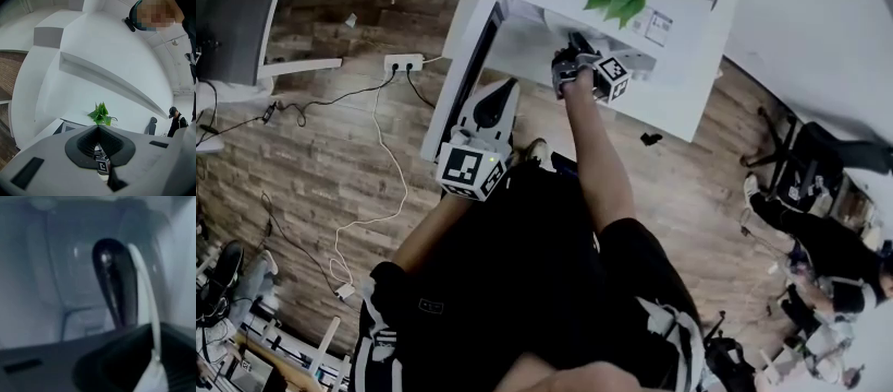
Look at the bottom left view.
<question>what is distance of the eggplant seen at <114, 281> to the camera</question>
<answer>0.135 meters</answer>
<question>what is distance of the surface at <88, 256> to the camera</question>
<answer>0.321 meters</answer>
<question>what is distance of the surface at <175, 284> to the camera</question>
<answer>0.089 meters</answer>
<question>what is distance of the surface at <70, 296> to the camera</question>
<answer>0.379 meters</answer>
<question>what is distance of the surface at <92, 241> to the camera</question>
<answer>0.297 meters</answer>
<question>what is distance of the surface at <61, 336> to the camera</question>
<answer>0.320 meters</answer>
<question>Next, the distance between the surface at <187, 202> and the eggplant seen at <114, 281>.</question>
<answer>0.101 meters</answer>
